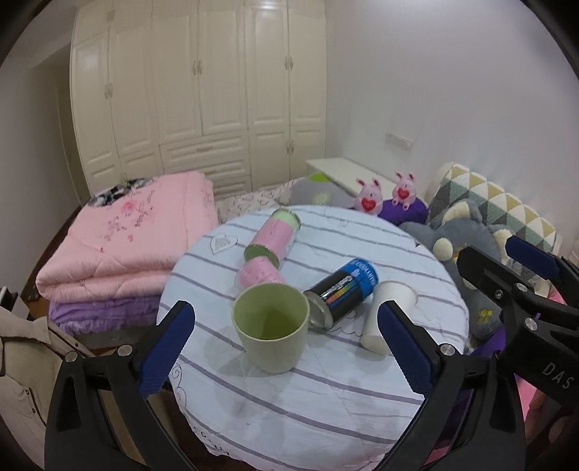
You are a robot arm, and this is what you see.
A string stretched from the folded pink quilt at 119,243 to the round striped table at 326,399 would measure 885 mm.
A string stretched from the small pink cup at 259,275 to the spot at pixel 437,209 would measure 949 mm.
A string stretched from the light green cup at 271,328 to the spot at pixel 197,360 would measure 114 mm.
